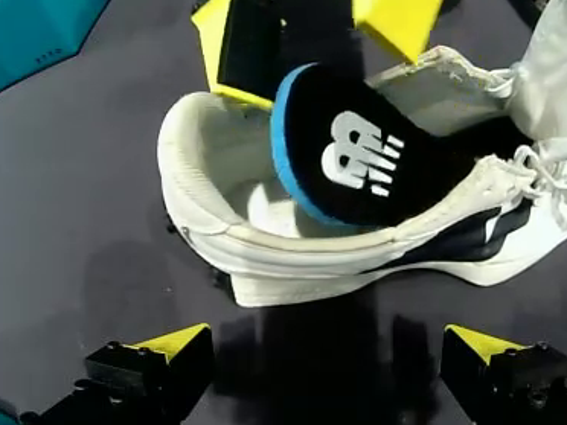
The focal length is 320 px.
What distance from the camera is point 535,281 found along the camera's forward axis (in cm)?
17.4

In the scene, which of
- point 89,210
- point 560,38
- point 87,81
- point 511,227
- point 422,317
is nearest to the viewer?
point 560,38

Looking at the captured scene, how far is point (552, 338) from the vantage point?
0.157 metres

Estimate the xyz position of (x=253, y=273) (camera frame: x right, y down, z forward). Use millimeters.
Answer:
(-13, 25, 132)

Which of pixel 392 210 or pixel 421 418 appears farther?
pixel 421 418

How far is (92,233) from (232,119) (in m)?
0.172

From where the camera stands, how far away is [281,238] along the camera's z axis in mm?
116

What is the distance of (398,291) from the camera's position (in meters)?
0.186

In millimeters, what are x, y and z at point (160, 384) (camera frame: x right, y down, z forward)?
(-32, 42, 68)

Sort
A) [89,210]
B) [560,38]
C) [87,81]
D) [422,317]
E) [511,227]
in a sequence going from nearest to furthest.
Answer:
[560,38], [511,227], [422,317], [89,210], [87,81]

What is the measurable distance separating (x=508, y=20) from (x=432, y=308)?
367 mm

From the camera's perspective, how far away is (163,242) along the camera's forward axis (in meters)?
0.212

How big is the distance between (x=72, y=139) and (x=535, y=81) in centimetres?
35.4

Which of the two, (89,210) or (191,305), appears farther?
(89,210)

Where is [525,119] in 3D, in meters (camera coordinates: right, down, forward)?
(0.111, -0.044, 0.115)

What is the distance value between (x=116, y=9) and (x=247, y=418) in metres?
0.492

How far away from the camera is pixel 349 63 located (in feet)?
0.842

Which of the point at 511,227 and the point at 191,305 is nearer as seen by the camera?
the point at 511,227

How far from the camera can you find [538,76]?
97 mm

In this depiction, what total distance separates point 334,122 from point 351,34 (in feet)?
0.736

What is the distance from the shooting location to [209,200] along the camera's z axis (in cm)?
10.0

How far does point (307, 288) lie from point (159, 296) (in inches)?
3.93

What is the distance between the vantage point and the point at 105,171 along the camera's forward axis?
0.240 meters
